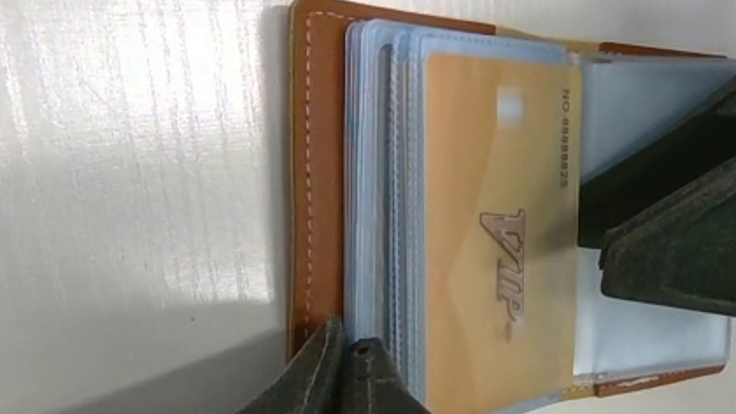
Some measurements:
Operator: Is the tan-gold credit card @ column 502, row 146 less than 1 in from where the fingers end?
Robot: No
